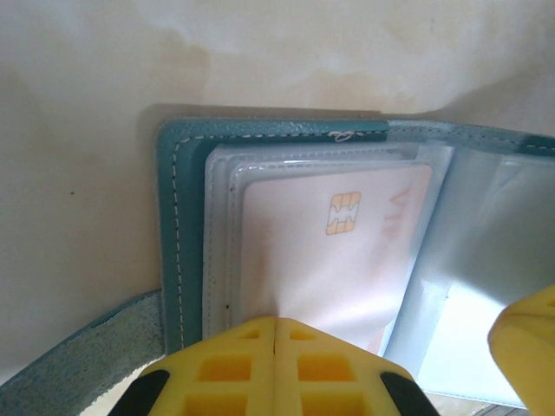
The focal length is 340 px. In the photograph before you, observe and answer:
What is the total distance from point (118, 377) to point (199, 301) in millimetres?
28

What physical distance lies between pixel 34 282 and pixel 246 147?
5.2cm

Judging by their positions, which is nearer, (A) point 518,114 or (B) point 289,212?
(B) point 289,212

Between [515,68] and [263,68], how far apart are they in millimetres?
83

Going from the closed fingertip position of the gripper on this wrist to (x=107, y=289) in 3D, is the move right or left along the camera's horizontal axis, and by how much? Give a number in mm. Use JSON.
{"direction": "left", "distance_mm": 38}

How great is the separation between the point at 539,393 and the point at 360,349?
4.7cm

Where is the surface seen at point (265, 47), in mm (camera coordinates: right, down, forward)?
(-1, -33, 69)

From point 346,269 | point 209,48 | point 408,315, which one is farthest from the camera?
point 408,315

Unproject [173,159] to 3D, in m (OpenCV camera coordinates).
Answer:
(-0.020, -0.010, 0.069)

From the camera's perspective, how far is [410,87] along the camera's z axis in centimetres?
8.9

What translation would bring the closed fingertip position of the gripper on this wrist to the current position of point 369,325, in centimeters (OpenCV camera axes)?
(3.0, 0.2, 1.4)

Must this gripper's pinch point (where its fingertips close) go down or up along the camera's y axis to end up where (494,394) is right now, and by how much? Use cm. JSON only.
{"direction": "down", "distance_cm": 3.4}

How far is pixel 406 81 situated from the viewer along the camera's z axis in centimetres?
8.7

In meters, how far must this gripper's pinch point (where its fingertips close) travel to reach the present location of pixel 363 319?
0.030

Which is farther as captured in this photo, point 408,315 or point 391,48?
point 408,315

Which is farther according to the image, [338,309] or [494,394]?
[494,394]

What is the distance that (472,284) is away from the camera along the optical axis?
10.5 centimetres

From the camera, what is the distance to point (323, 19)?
0.072 metres

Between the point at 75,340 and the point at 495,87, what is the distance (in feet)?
0.439

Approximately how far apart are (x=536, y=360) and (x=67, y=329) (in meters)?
0.110

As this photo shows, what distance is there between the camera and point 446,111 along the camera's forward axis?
0.321ft

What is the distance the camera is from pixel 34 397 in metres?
0.076

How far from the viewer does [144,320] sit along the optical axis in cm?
8.2

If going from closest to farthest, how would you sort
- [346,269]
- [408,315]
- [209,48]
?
[209,48]
[346,269]
[408,315]

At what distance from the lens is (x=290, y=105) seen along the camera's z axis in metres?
0.077

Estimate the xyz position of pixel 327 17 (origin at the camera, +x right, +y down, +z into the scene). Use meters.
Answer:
(0.012, -0.041, 0.072)

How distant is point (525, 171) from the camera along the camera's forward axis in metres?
0.091
